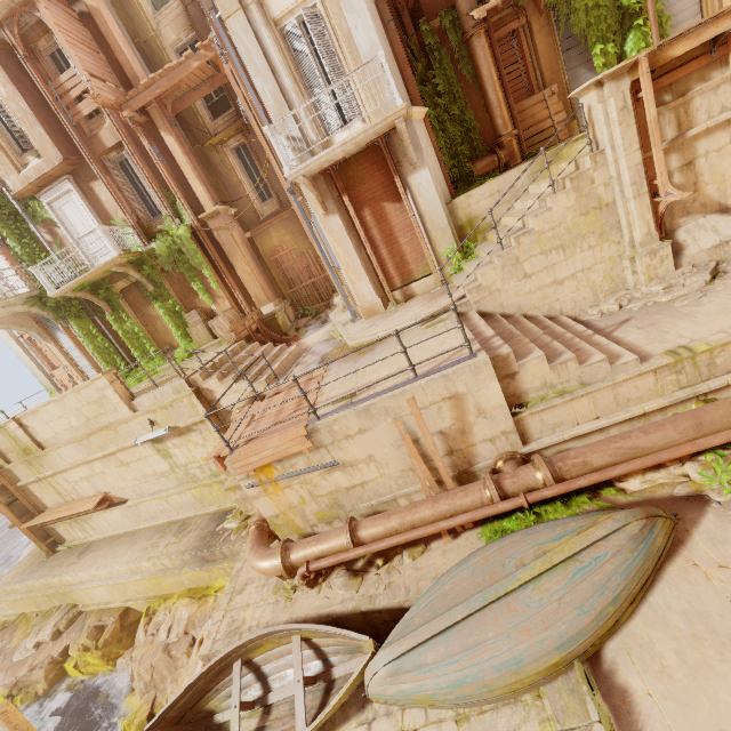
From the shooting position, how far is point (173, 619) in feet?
35.5

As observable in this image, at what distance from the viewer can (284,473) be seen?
7.25 metres

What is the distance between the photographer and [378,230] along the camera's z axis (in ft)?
35.9

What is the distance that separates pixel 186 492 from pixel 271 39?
13.6m

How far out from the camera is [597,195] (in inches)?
311

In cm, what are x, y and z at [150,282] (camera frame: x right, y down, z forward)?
(-904, -348, 1535)

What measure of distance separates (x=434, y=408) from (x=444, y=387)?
437 millimetres

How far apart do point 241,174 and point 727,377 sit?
17.1 metres

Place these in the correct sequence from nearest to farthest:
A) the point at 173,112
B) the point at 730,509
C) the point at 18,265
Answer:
the point at 730,509
the point at 173,112
the point at 18,265

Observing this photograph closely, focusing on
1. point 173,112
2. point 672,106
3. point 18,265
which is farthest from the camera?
point 18,265

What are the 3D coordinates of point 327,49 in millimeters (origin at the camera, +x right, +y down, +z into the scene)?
(-981, -8101, 9375)

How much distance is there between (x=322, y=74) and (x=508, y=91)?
5.48 meters

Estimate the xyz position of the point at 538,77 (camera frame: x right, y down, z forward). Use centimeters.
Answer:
(537, -896, 1135)

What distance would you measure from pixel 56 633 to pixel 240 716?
35.2 ft

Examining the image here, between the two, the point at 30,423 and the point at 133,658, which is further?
the point at 30,423

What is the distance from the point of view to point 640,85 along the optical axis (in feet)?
23.7

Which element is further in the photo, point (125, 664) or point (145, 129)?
point (145, 129)

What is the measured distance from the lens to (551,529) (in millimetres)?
5559

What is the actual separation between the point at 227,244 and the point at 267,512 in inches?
443

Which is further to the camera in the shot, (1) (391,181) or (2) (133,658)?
(2) (133,658)

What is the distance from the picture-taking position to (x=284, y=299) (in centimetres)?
1714

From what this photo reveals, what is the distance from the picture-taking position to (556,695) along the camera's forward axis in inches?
187

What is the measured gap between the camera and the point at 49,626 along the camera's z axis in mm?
13305
